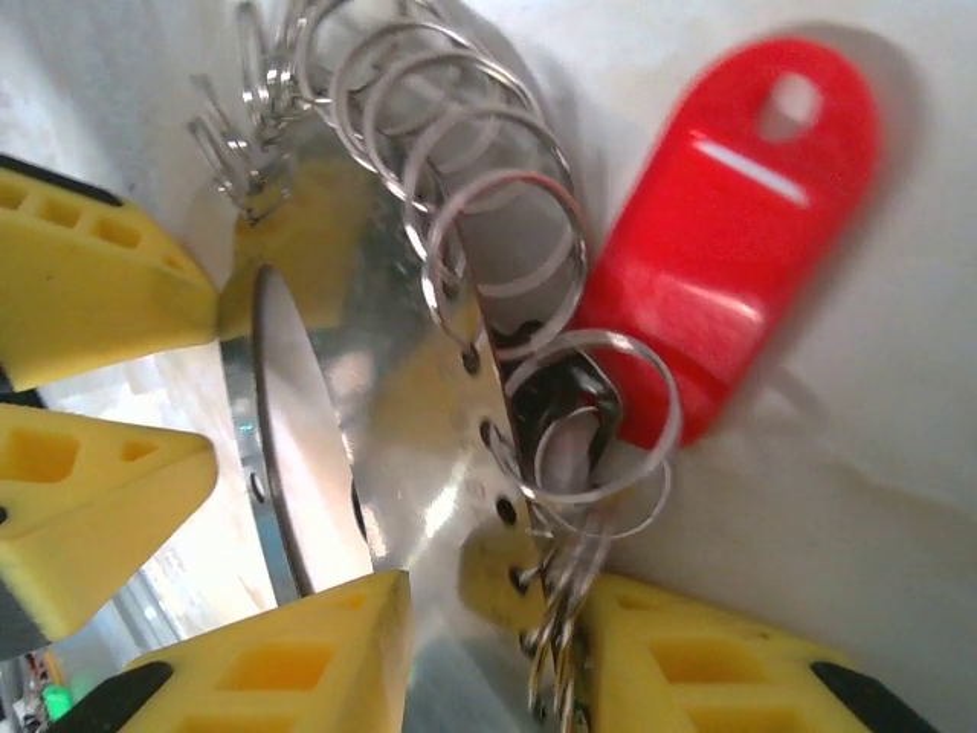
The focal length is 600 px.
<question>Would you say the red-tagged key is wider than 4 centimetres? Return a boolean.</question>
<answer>false</answer>
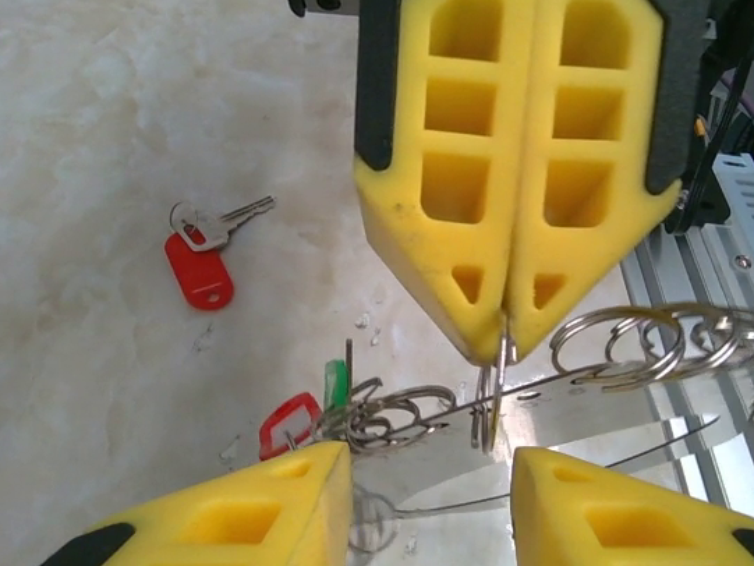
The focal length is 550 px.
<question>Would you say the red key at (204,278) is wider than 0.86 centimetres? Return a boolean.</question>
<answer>true</answer>
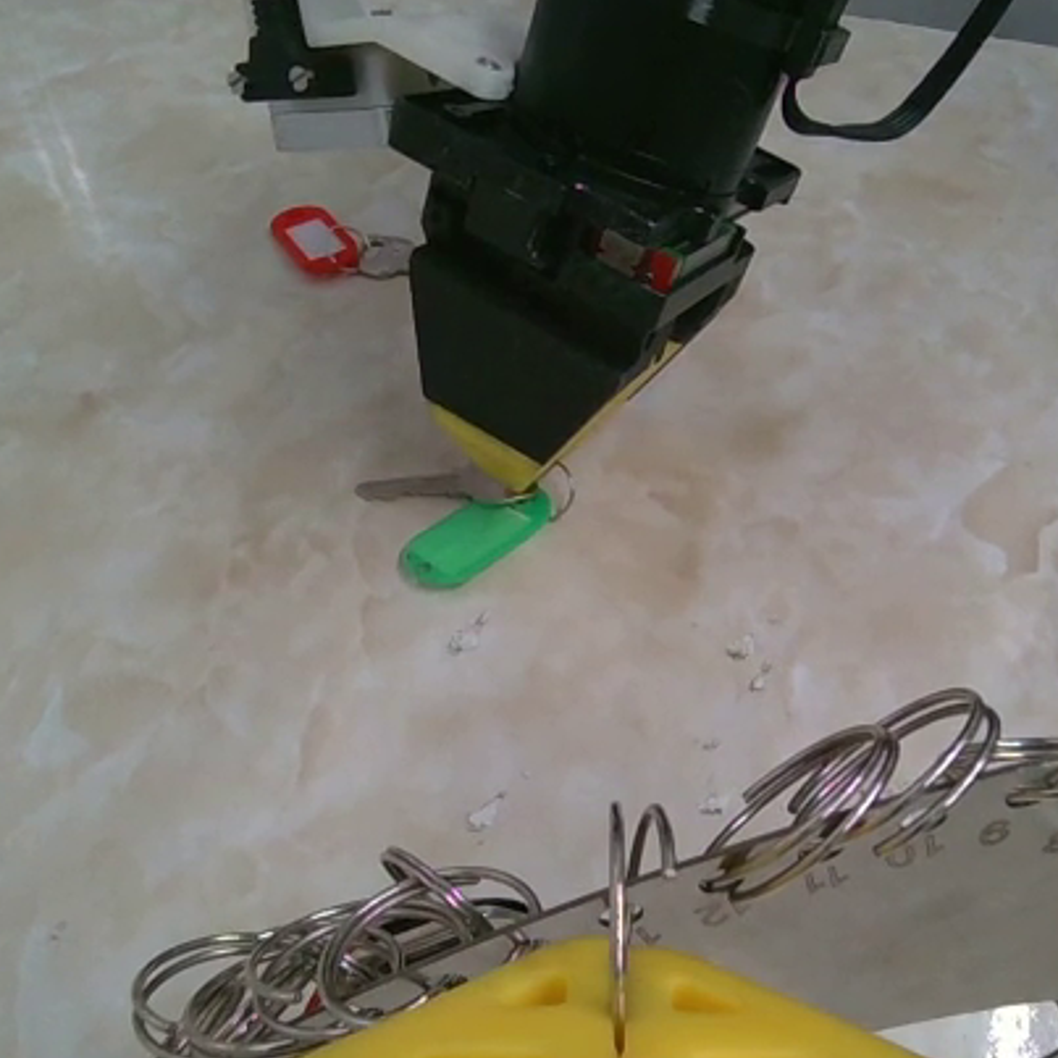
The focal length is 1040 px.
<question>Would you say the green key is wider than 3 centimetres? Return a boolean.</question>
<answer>false</answer>
